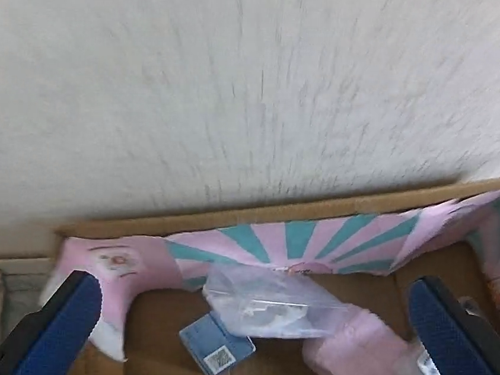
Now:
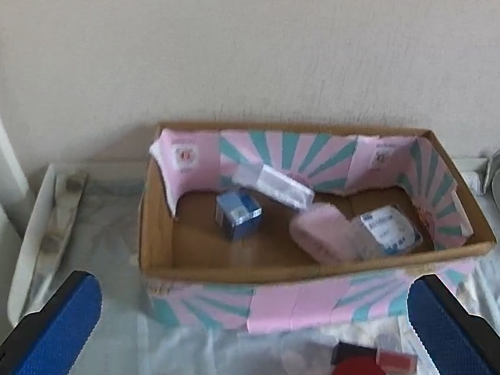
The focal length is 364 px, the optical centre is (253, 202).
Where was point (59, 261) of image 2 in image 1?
out of view
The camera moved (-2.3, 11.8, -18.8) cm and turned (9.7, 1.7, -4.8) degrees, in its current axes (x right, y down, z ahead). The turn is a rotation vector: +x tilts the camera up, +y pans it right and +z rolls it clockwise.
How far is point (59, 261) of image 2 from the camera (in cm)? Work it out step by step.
In image 1: out of view, so can't triangulate
Depth by eye ~ 36.7 cm
